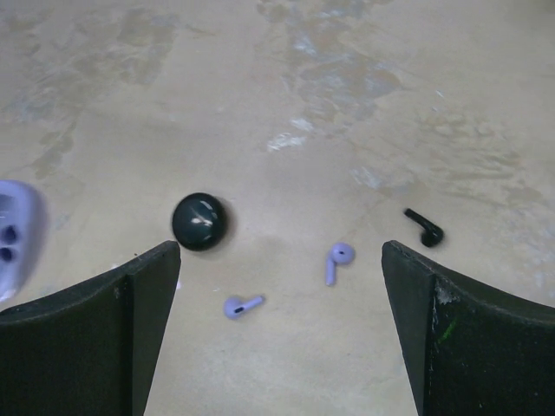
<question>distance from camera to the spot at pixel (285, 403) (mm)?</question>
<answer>254 mm.</answer>
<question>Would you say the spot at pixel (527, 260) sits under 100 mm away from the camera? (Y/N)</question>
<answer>N</answer>
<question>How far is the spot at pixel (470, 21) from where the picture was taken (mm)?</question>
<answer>Looks like 258 mm.</answer>
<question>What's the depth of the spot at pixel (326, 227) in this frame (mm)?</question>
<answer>It's roughly 266 mm from the lens.</answer>
